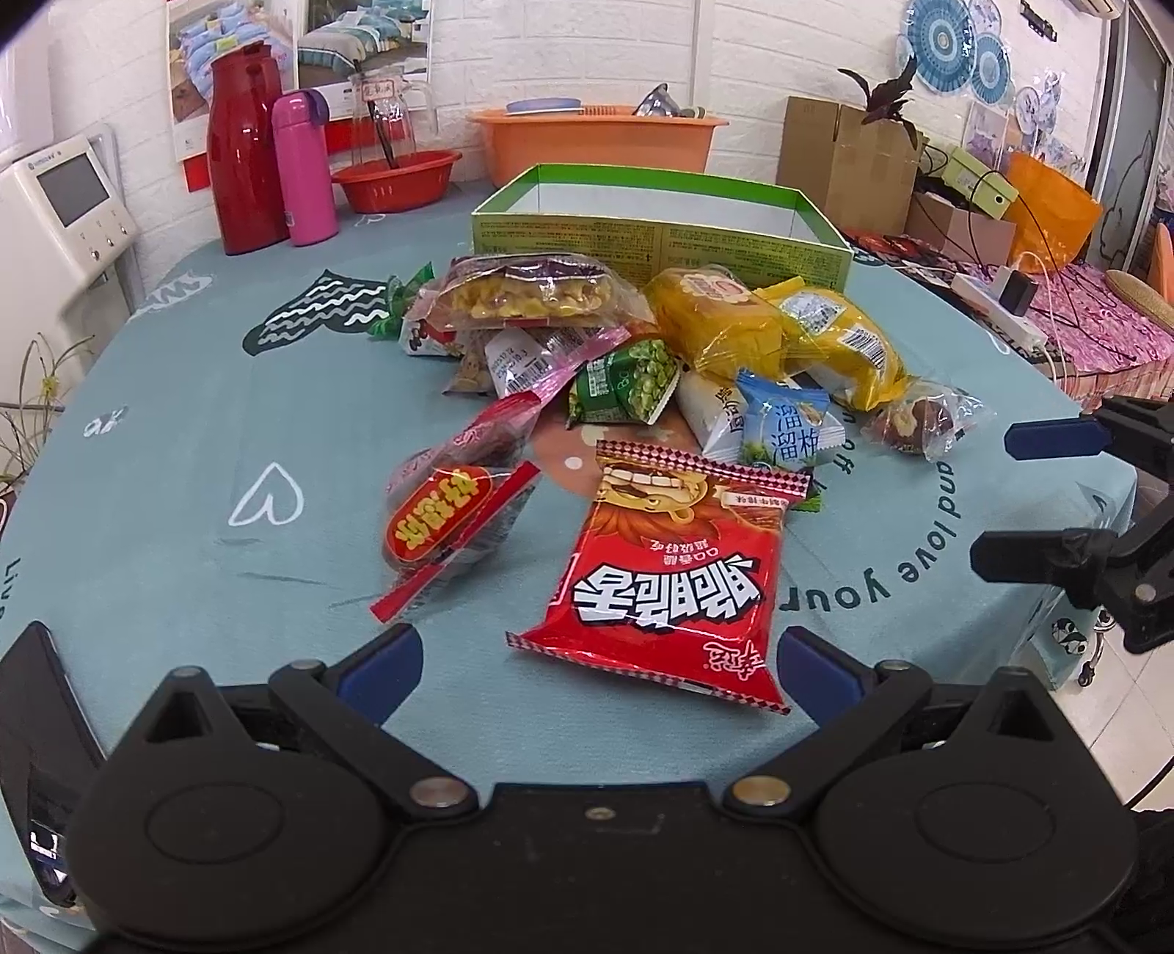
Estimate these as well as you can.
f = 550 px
Input: Moving the red snack bag near 666,591 so it sits at the green packet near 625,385: farther from the camera, or closer to the camera?
Output: Farther.
Input: Is the green packet more than 0.9 inches in width?
Output: Yes.
Input: would the green box near 646,223 travel farther from the camera or closer to it on its way to the orange tub near 601,133?
Output: Farther.
Input: Against the red snack bag near 666,591, is the green packet down or up in the picture?
Output: Up.
